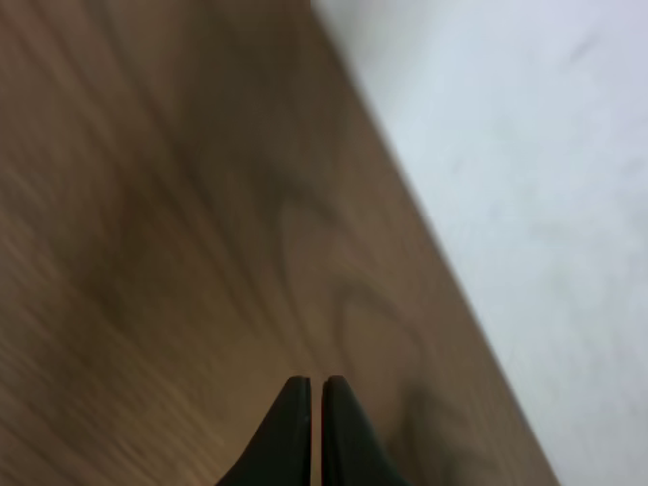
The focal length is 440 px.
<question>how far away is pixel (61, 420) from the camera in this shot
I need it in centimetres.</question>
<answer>19</answer>
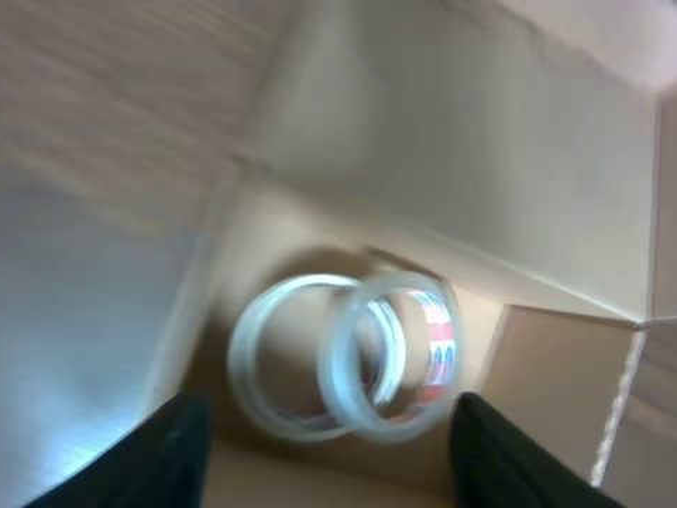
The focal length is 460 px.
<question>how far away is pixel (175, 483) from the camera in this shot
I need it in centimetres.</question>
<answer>8</answer>
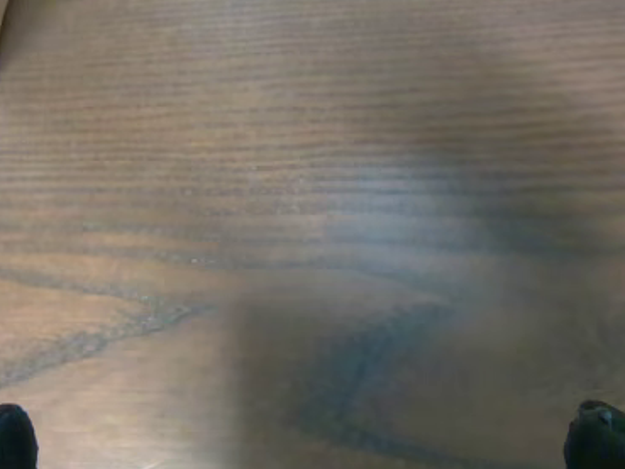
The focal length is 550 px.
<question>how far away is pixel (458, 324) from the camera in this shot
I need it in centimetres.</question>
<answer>18</answer>
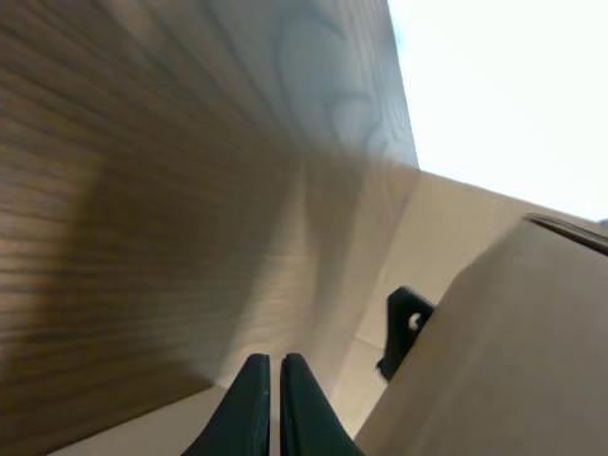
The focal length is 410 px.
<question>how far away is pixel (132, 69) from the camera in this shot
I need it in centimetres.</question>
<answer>13</answer>
